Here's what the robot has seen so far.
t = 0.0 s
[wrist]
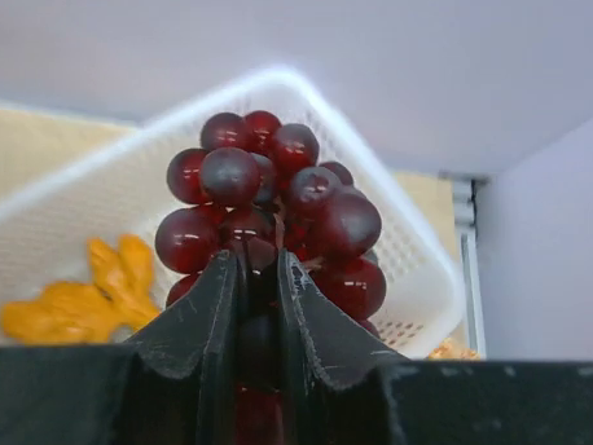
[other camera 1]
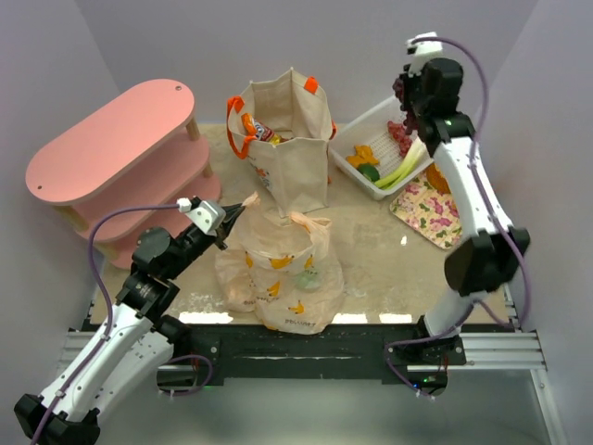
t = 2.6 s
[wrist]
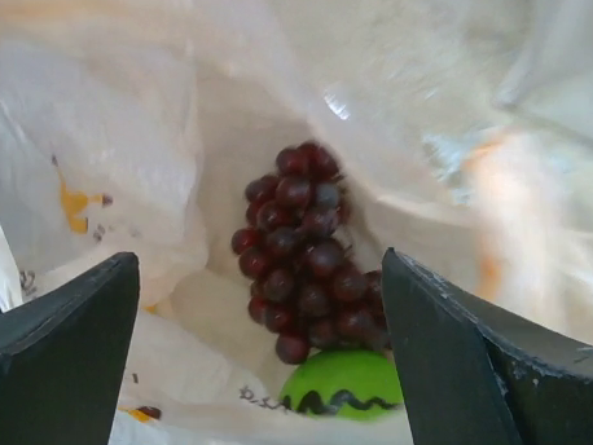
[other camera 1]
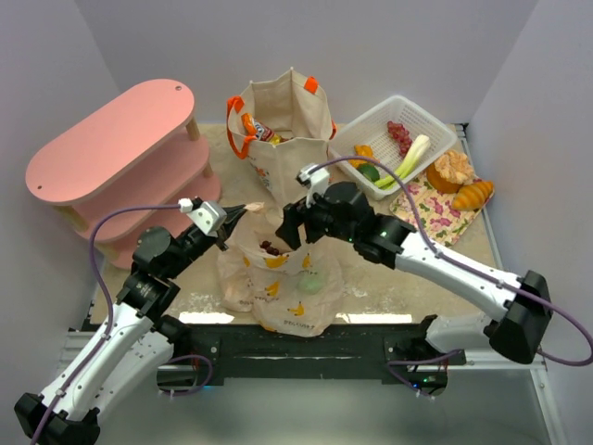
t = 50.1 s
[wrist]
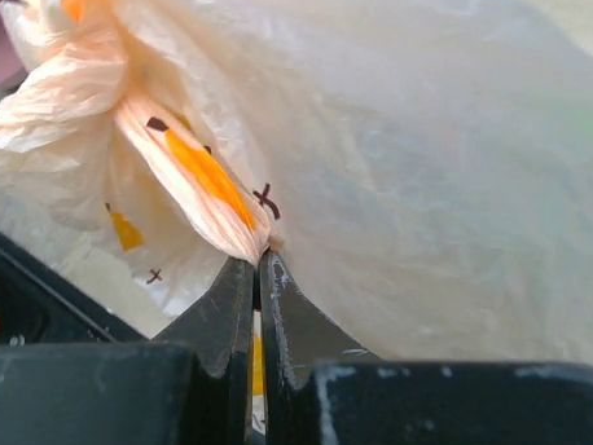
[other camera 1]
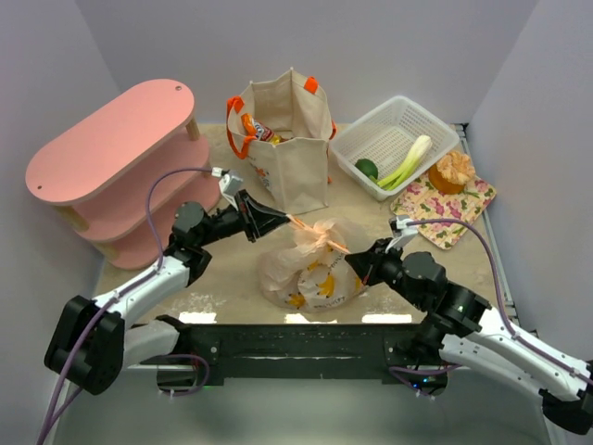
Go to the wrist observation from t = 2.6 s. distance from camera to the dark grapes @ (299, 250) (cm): 28.7
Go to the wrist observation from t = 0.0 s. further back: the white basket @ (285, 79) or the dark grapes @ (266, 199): white basket
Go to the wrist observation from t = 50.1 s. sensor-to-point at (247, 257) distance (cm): 13.1
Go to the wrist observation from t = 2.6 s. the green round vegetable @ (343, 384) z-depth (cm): 26.7
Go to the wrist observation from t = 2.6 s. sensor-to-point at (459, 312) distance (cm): 9.8
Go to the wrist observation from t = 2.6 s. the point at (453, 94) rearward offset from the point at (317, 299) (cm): 7.3
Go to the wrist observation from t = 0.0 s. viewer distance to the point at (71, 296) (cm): 40.6
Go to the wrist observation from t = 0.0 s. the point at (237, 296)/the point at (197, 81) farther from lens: point at (197, 81)
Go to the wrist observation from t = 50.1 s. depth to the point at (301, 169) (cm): 15.3
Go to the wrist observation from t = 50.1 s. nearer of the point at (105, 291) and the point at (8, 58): point at (105, 291)
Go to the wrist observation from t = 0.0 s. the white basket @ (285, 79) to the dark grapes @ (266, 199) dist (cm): 29.5
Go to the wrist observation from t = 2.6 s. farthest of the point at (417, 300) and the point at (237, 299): point at (237, 299)
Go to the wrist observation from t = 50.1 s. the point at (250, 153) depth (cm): 13.9
